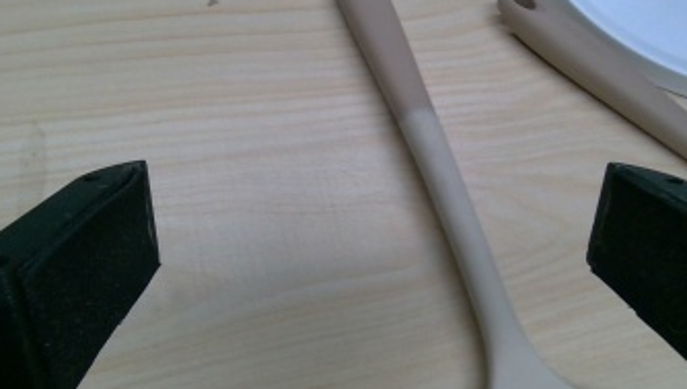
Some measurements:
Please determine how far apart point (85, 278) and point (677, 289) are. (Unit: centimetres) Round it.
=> 10
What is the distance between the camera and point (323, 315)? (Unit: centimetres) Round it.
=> 17
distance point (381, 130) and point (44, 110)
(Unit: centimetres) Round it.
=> 15
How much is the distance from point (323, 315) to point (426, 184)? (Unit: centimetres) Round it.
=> 7
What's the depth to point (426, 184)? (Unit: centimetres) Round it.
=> 18
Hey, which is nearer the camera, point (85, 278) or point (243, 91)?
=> point (85, 278)
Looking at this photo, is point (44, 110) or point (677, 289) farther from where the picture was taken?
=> point (44, 110)
